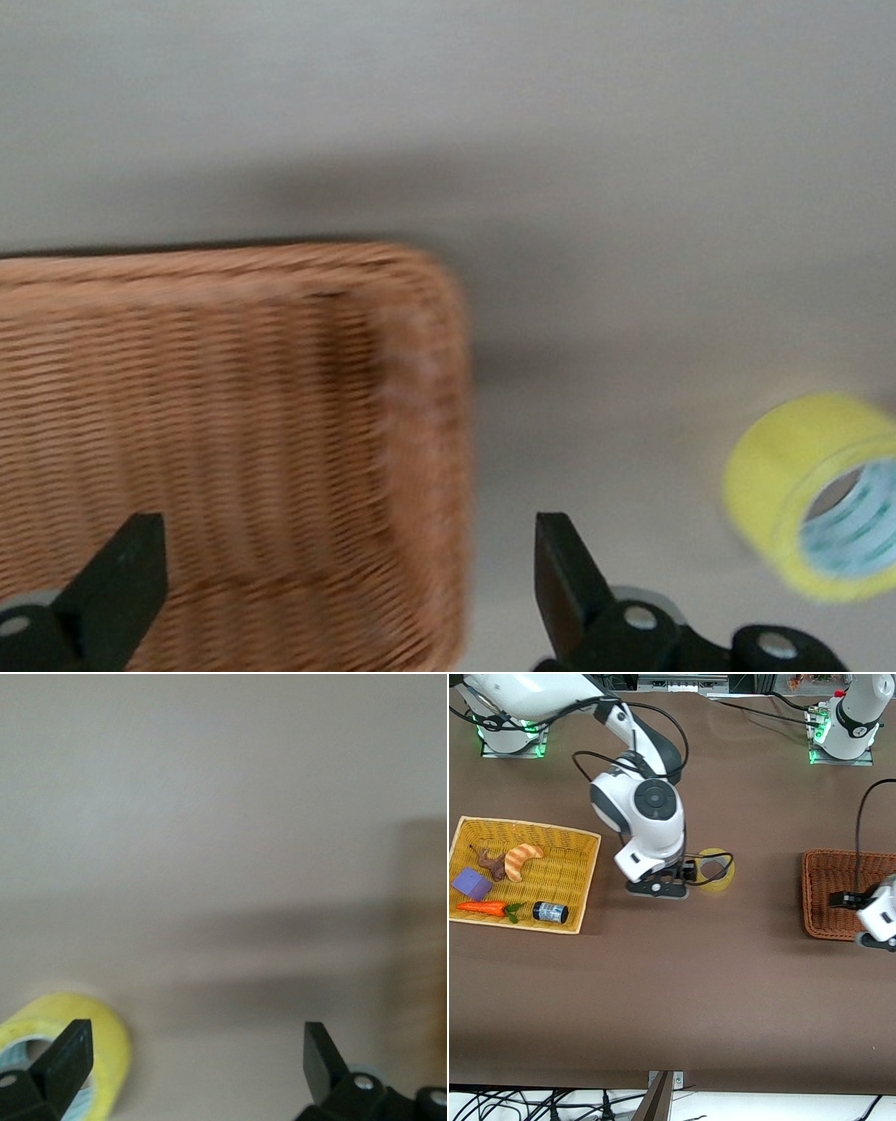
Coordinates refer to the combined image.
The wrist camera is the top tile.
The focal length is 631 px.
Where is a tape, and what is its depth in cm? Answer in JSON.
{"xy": [801, 461], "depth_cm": 34.3}
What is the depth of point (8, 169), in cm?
28.9
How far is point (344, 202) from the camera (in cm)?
30.8
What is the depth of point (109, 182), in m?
0.295
